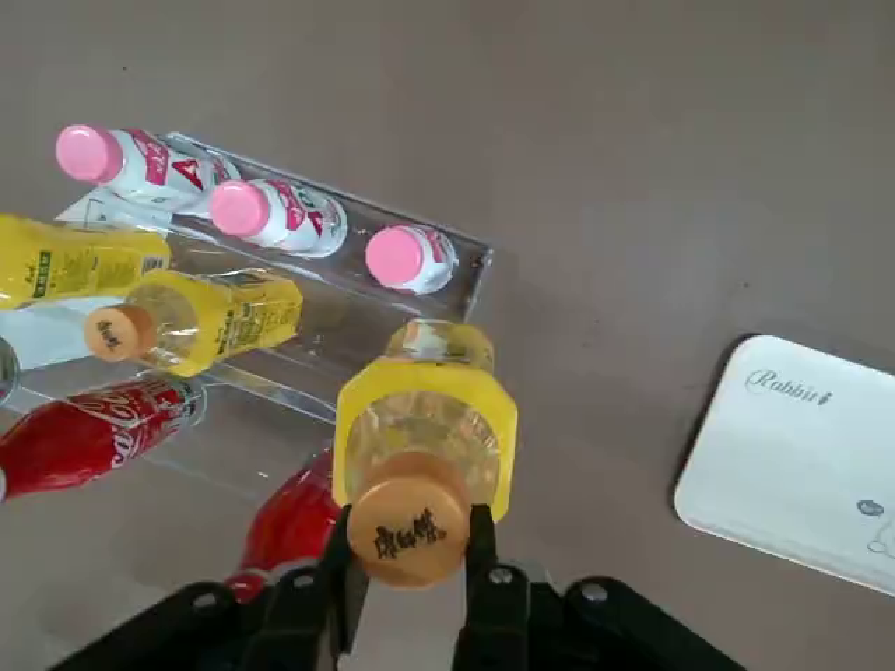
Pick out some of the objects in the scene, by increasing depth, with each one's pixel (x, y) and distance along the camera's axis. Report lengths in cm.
- red cola bottle: [74, 441], 29.2 cm
- red cola bottle: [294, 526], 32.3 cm
- white bottle: [417, 259], 38.0 cm
- white bottle: [134, 164], 41.3 cm
- white bottle: [290, 217], 42.6 cm
- white rectangular box: [792, 457], 57.2 cm

